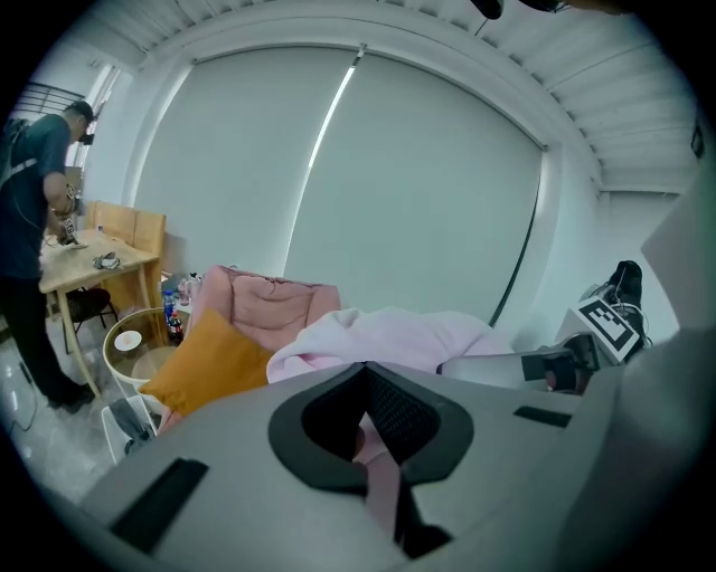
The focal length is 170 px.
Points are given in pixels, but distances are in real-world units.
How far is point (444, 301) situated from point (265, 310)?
3.703ft

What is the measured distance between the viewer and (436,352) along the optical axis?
0.13 m

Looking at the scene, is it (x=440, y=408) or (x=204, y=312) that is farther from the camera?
(x=204, y=312)

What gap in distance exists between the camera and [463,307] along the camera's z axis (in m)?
1.18

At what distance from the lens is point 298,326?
773 mm

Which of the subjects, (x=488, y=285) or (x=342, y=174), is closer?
(x=342, y=174)

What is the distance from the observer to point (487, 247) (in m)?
1.06

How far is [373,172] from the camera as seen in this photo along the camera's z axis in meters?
0.89

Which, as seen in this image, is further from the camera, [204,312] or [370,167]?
[370,167]

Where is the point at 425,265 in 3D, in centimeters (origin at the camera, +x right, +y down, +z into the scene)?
(43.2, -11.9, 105.9)

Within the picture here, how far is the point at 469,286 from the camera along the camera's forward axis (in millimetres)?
1131

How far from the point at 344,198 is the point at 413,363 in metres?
0.98

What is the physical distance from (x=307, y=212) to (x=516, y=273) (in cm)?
167.4

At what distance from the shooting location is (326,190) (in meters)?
0.91

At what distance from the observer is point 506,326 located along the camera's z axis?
1169 millimetres

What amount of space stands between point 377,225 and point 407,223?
0.618 feet

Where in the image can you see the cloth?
(392,336)

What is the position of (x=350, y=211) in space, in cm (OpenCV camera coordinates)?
(-5.1, -42.2, 94.4)
